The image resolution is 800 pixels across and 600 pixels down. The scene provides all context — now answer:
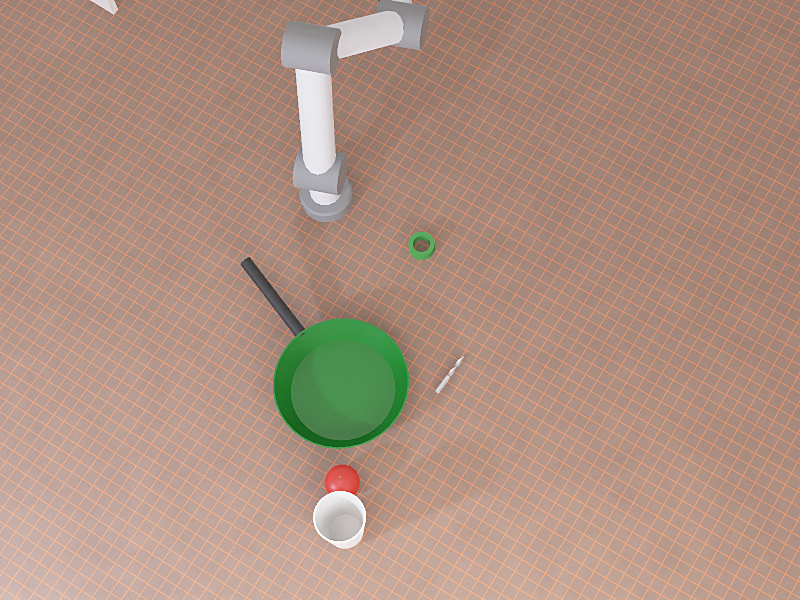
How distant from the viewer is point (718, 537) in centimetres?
258.6

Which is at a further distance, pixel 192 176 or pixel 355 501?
pixel 192 176

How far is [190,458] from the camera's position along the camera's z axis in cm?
269.2

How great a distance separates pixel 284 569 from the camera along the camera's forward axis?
2612 mm

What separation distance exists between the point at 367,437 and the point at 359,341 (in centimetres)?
18.6

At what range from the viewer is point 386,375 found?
2721 millimetres

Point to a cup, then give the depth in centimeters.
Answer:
[340,519], 263.3 centimeters

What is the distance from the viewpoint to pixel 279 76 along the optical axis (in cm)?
295.6

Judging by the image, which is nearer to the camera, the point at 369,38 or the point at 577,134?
the point at 369,38

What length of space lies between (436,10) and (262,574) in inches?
44.90

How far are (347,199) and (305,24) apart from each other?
0.435m

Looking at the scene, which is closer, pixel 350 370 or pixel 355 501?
pixel 355 501

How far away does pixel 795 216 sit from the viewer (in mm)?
2787

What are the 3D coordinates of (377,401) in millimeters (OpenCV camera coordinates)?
(-40, 179, 2705)

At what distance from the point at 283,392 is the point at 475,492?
1.248ft

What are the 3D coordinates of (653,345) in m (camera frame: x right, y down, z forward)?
(0.449, 0.081, 2.715)

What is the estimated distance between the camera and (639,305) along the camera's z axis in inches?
108.01

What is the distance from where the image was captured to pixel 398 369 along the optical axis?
8.871ft
